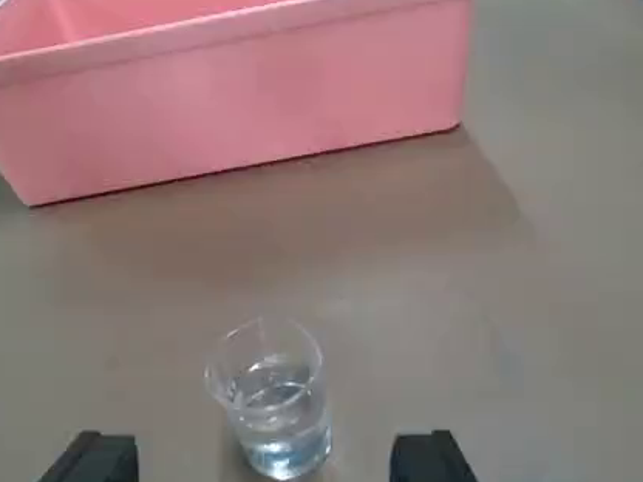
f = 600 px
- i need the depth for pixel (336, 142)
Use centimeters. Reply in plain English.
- Along the camera's viewing axis, pixel (336, 142) is 39.3 cm out.
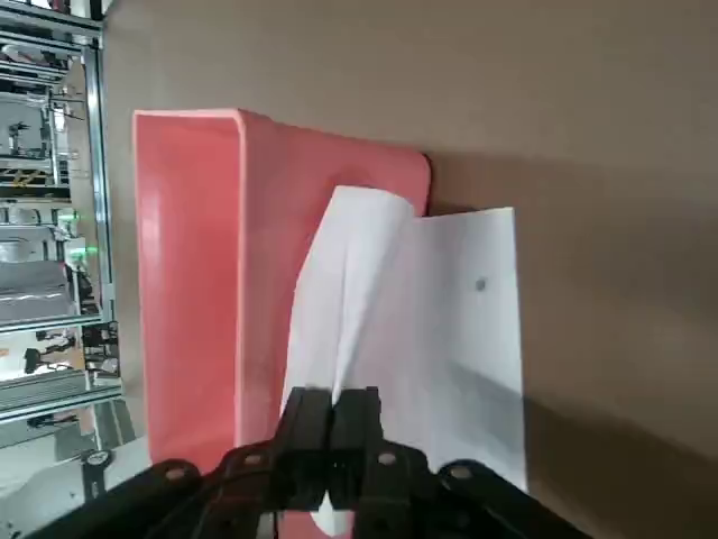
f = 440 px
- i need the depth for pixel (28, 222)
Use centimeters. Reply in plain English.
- Along the camera's viewing axis, pixel (28, 222) is 320.3 cm out.
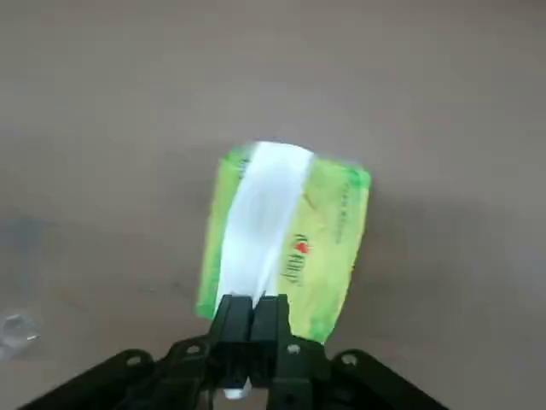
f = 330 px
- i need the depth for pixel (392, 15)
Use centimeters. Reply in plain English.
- Along the camera's viewing axis, pixel (392, 15) is 25.8 cm out.
